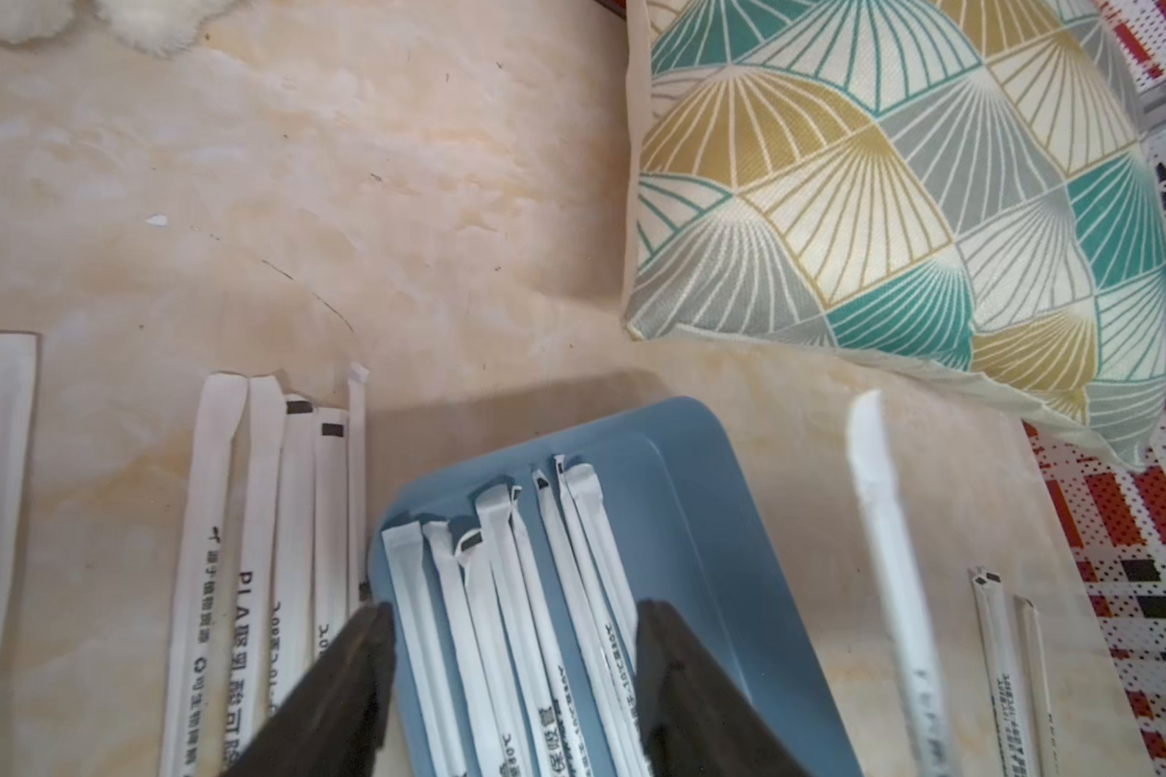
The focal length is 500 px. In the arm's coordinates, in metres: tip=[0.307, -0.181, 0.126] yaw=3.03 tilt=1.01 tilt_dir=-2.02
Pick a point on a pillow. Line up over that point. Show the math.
Pillow: at (893, 197)
Spot straight below the gripper: (369, 620)
Offset right in the image ≈ 0.181 m
Offset up in the image ≈ 0.158 m
Image right, in the arm's axes = (cos(yaw), sin(yaw)) = (cos(3.03), sin(3.03)) = (-0.994, 0.111)
Image up, in the arm's axes = (-sin(yaw), cos(yaw)) = (-0.111, -0.994)
Move = offset right × image right + offset up × image up = 0.181 × (-0.994, 0.111) + 0.158 × (-0.111, -0.994) = (-0.197, -0.137) m
New position = tip + move = (0.307, -0.181) + (-0.197, -0.137) = (0.110, -0.318) m
Distance to move = √((-0.197)² + (-0.137)²) = 0.240 m
Already lined up (within 0.02 m)? 0.240 ≥ 0.02, so no
